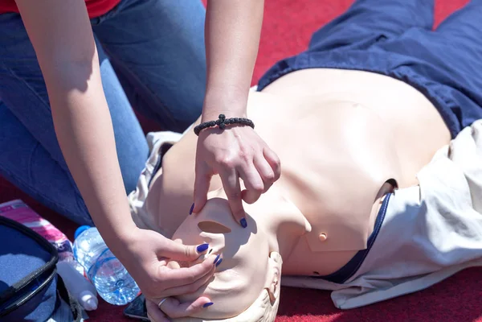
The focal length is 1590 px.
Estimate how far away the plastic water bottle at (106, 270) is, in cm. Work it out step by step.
Endpoints: (75, 230), (128, 303)
Real span ≈ 11.2 cm
Span in pixels = √((128 - 75)² + (303 - 230)²) = 90 px
Depth = focal length × real span / span in pixels = 1590 × 11.2 / 90 = 197.9 cm
